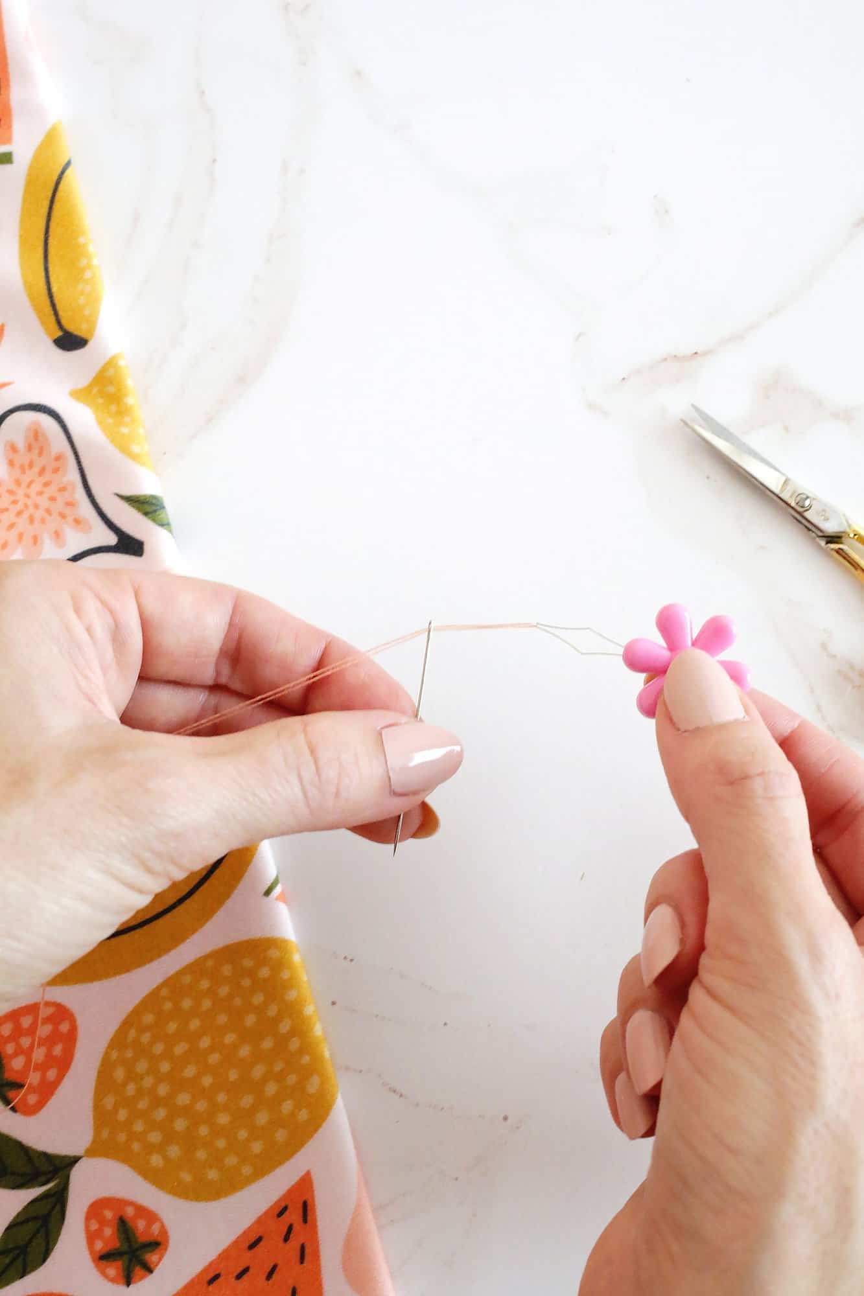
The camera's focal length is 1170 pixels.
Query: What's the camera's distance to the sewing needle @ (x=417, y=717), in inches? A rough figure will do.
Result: Depth: 8 inches.
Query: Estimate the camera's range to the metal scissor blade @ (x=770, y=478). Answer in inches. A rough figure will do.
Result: 8 inches.
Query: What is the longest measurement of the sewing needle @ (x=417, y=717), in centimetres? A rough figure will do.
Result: 4 centimetres, roughly.
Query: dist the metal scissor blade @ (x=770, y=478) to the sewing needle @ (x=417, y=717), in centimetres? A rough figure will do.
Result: They're about 8 centimetres apart.
